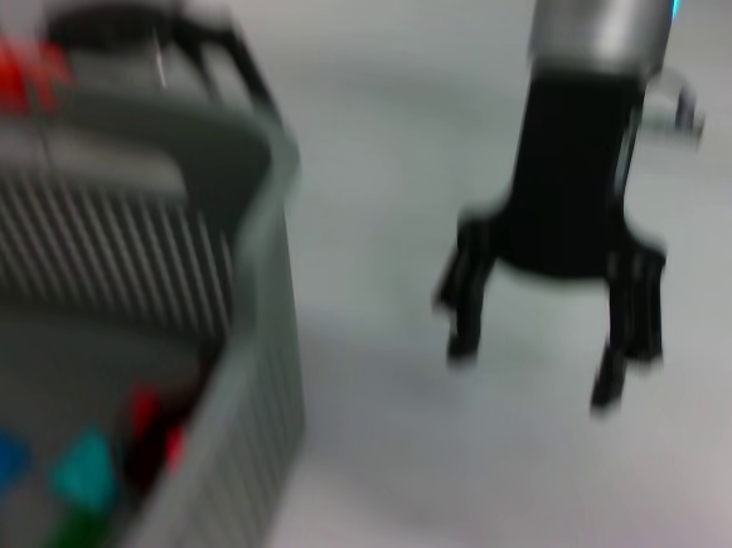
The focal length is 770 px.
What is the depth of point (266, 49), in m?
0.692
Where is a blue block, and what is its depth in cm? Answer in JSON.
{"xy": [83, 481], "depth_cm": 39.8}
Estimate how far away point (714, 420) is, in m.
0.422
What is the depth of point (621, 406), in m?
0.428
